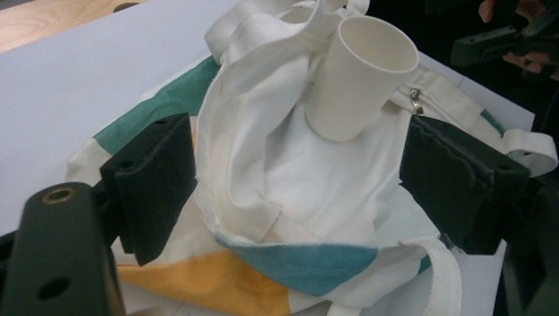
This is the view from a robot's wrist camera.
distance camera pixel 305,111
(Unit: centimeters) Close to 29 cm.
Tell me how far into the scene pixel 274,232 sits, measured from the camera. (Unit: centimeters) 17 cm.
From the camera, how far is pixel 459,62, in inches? Maybe 9 in.
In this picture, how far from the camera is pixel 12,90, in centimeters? Roughly 26 cm.
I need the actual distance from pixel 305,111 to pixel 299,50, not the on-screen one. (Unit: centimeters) They're about 6 cm apart.
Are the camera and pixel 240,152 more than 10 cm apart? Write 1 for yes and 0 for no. 1
